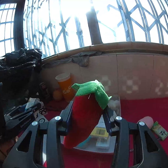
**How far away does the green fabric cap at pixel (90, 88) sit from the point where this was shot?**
~8.9cm.

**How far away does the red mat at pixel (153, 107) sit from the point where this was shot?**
~27.6cm.

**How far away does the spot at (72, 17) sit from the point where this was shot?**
~47.5cm.

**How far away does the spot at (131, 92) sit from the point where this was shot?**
~37.4cm.

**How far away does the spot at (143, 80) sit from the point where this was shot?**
~32.4cm.

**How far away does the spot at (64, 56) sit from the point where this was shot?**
~44.5cm.

